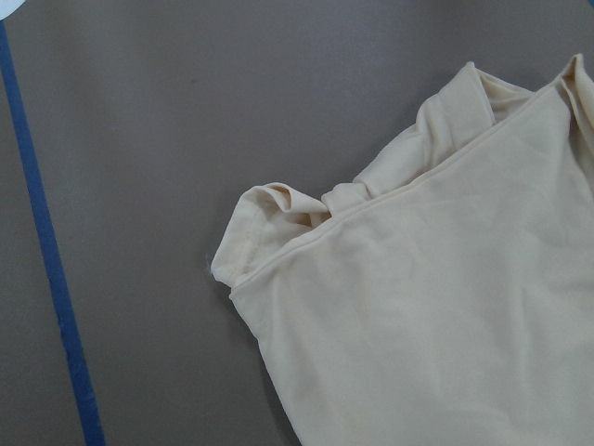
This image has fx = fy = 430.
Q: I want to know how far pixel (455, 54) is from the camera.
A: About 11.5 inches.
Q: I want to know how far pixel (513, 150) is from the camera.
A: About 10.5 inches.
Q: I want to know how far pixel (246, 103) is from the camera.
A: About 11.4 inches.
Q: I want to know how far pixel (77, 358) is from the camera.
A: About 9.6 inches.
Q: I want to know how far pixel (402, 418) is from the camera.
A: About 8.8 inches.
